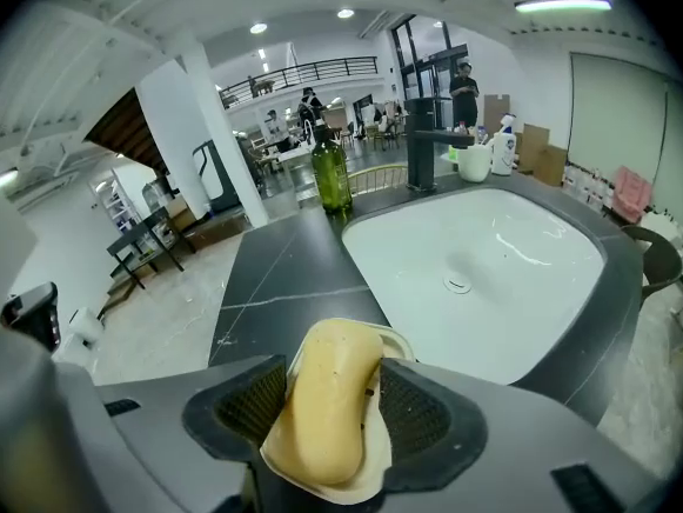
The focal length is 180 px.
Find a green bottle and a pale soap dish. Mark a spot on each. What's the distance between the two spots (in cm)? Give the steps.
Green bottle: at (330, 172), depth ≈ 28.0 cm
Pale soap dish: at (392, 344), depth ≈ 11.0 cm
Difference across the image ≈ 21.9 cm
Depth difference = 28.0 − 11.0 = 17.0 cm
Distance = √(difference across the image² + depth difference²) = √(21.9² + 17.0²) = 27.7 cm
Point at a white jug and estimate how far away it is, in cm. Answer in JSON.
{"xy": [475, 162], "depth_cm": 29.3}
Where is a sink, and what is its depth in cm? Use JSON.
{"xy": [480, 260], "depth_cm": 17.1}
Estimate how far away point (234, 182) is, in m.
1.936
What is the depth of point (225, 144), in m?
1.647
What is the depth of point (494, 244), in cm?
18.3
